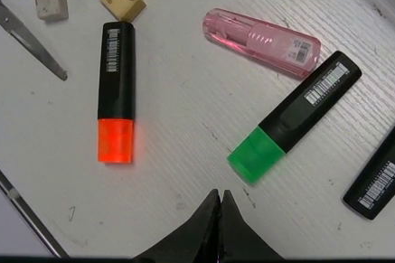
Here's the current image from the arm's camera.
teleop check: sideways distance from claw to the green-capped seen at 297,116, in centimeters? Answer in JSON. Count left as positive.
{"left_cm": -4.7}

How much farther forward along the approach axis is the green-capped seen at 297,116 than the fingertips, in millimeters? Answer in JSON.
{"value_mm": 88}

